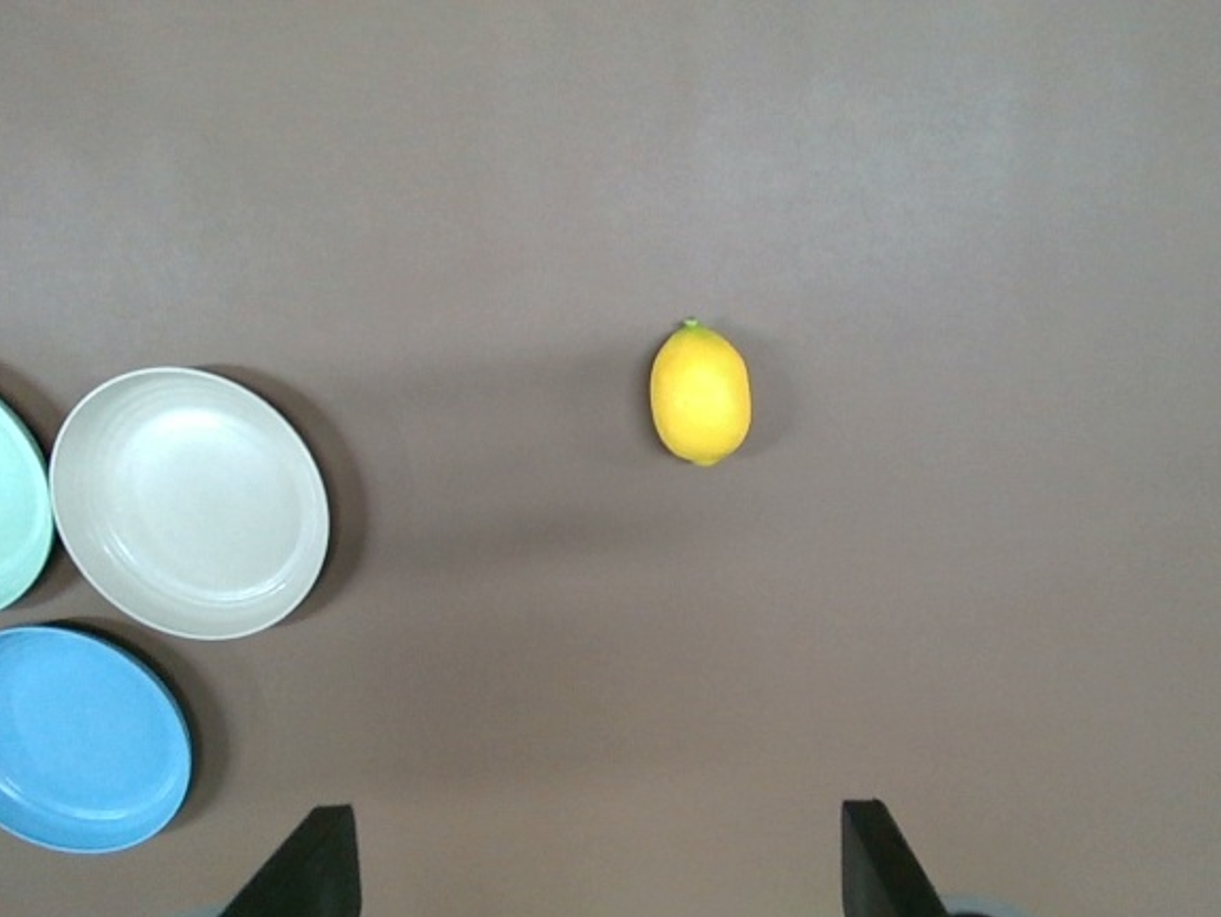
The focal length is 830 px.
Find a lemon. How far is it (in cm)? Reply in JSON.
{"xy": [700, 381], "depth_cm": 50.9}
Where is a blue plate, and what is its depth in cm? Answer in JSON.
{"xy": [81, 749], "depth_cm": 64.9}
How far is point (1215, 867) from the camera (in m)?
0.643
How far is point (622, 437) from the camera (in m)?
0.571
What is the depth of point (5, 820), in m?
0.655
